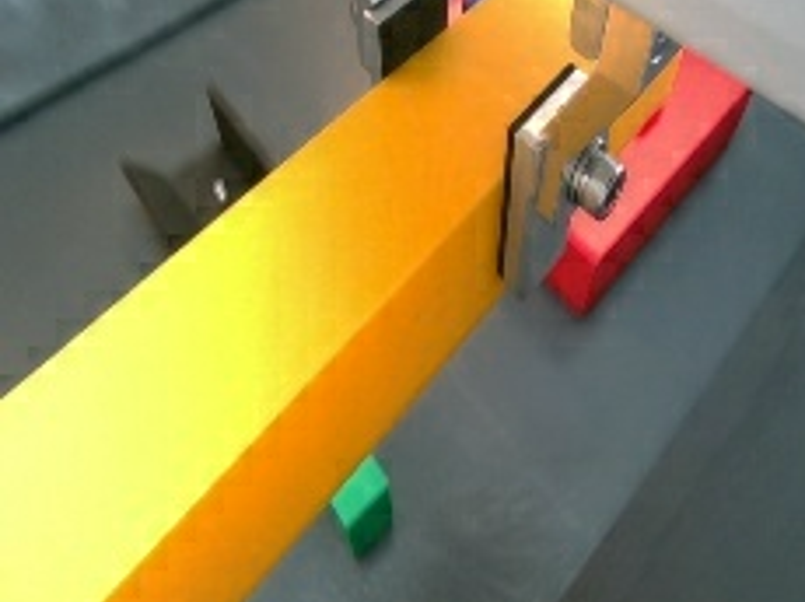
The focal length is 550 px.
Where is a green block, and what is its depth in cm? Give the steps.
Location: (362, 505)
Edges: (337, 519), (390, 493)
Size in the image = sqrt((390 - 337)^2 + (519 - 493)^2) = 59 px
Physical size ≈ 3.1 cm
Depth = focal length * physical size / size in the image = 550 * 3.1 / 59 = 28.9 cm
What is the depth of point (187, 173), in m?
0.465
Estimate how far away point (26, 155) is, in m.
0.473
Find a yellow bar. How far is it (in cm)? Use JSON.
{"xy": [166, 460], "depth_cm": 9.8}
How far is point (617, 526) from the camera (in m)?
0.332
